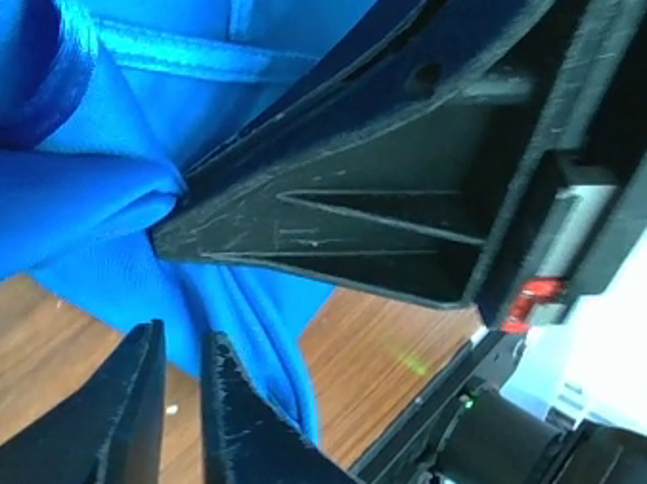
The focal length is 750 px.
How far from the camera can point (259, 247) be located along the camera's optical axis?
192mm

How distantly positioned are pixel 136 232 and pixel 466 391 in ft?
1.12

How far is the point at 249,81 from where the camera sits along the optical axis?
0.20 meters

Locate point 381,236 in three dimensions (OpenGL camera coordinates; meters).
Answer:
(0.014, 0.002, -0.194)

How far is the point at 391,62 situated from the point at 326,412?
0.23 metres

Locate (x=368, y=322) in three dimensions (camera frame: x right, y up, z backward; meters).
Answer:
(0.020, -0.037, -0.352)

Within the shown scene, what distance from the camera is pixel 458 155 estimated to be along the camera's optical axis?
17.7 cm

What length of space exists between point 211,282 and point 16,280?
6.4 cm

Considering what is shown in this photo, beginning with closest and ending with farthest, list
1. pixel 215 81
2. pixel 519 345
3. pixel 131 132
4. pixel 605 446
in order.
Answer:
pixel 131 132, pixel 215 81, pixel 605 446, pixel 519 345

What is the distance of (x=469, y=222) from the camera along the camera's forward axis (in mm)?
182

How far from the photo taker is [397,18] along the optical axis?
169mm

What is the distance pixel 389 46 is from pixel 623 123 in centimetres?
5.1

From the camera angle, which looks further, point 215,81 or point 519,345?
point 519,345

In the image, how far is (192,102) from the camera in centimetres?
18.9

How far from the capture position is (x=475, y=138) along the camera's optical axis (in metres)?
0.17

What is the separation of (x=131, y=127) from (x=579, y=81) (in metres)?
0.09

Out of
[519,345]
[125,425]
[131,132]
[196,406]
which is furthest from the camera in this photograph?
[519,345]

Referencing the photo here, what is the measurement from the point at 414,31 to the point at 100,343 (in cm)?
11.8

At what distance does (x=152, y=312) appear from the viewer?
203mm

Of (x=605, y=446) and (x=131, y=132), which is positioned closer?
(x=131, y=132)

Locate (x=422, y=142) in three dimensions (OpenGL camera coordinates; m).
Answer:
(0.022, 0.023, -0.172)

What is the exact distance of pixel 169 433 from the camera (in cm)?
25.7

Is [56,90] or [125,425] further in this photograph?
[56,90]
